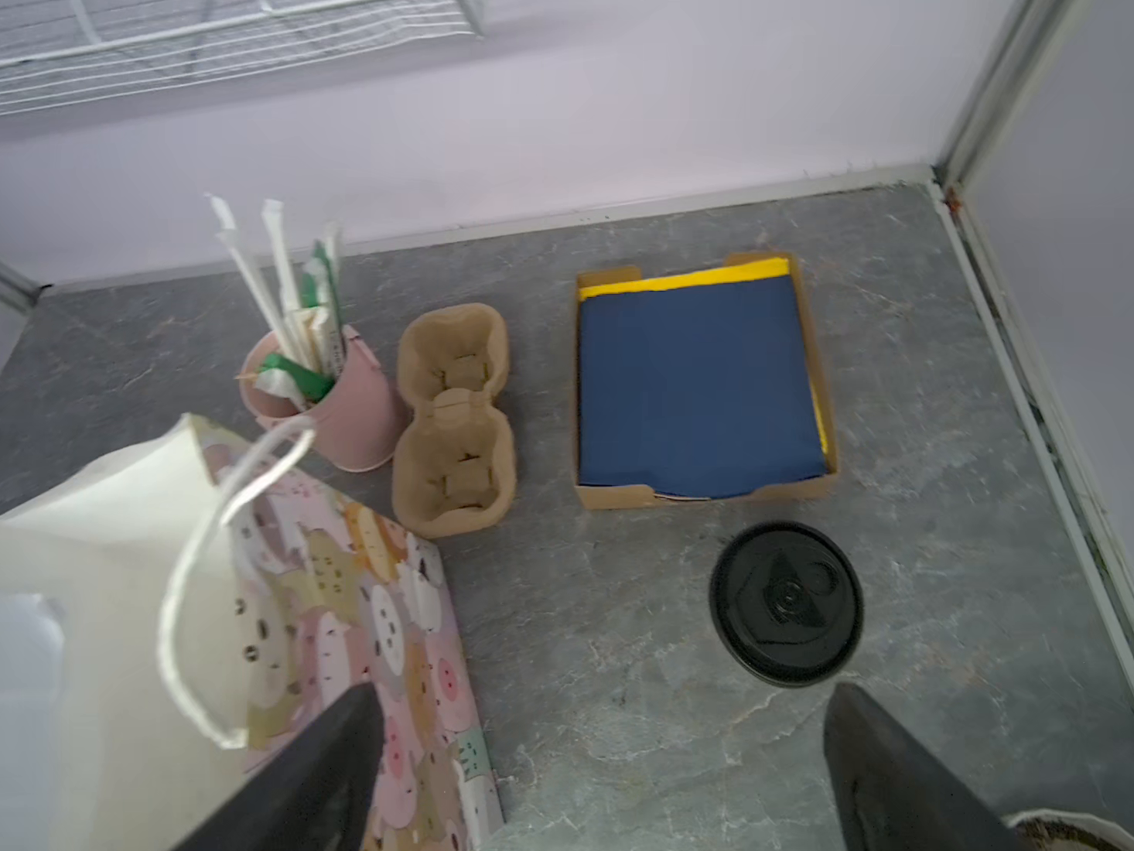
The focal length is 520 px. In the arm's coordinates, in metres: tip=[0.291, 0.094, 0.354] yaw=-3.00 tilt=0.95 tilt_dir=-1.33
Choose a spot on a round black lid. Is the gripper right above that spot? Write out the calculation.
Round black lid: at (785, 603)
Where the gripper would land: (660, 708)
Gap right in the picture ≈ 0.079 m
Gap up in the picture ≈ 0.049 m
Picture right, in the arm's axes = (cos(yaw), sin(yaw)) = (cos(-3.00), sin(-3.00)) = (-0.990, -0.141)
Picture up, in the arm's axes = (-sin(yaw), cos(yaw)) = (0.141, -0.990)
Move = gap right · picture right + gap up · picture up = 0.079 · (-0.990, -0.141) + 0.049 · (0.141, -0.990) = (-0.071, -0.060) m
Goal = tip + move = (0.291, 0.094) + (-0.071, -0.060) = (0.220, 0.034) m
Length of the move = √((-0.071)² + (-0.060)²) = 0.093 m
Lined up (within 0.02 m)? 0.093 ≥ 0.02, so no
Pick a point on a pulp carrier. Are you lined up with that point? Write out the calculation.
Pulp carrier: at (452, 429)
Where the gripper would land: (660, 708)
Gap right in the picture ≈ -0.169 m
Gap up in the picture ≈ 0.207 m
Picture right, in the arm's axes = (cos(yaw), sin(yaw)) = (cos(-3.00), sin(-3.00)) = (-0.990, -0.141)
Picture up, in the arm's axes = (-sin(yaw), cos(yaw)) = (0.141, -0.990)
Move = gap right · picture right + gap up · picture up = -0.169 · (-0.990, -0.141) + 0.207 · (0.141, -0.990) = (0.196, -0.181) m
Goal = tip + move = (0.291, 0.094) + (0.196, -0.181) = (0.487, -0.087) m
Length of the move = √(0.196² + (-0.181)²) = 0.267 m
Lined up (within 0.02 m)? 0.267 ≥ 0.02, so no
